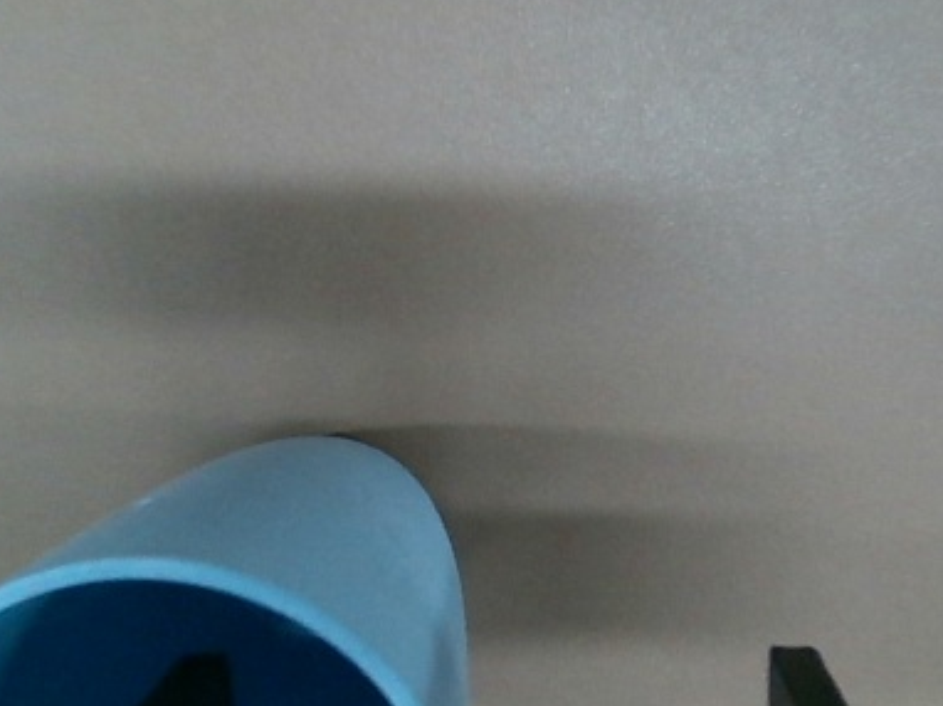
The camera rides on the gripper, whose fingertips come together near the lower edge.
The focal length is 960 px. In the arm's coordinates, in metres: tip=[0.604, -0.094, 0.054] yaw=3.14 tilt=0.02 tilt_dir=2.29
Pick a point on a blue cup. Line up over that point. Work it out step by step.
Blue cup: pixel (297, 556)
Going straight down, the gripper lands at: (501, 672)
Offset right in the picture ≈ -0.027 m
Offset up in the picture ≈ 0.030 m
Picture right, in the arm's axes = (cos(yaw), sin(yaw)) = (cos(3.14), sin(3.14)) = (-1.000, 0.002)
Picture up, in the arm's axes = (-sin(yaw), cos(yaw)) = (-0.002, -1.000)
Move = offset right * picture right + offset up * picture up = -0.027 * (-1.000, 0.002) + 0.030 * (-0.002, -1.000) = (0.027, -0.030) m
Target = tip + move = (0.604, -0.094) + (0.027, -0.030) = (0.631, -0.124) m
Distance to move = sqrt(0.027^2 + (-0.030)^2) = 0.040 m
Lined up before the move (within 0.02 m)? 0.040 >= 0.02, so no
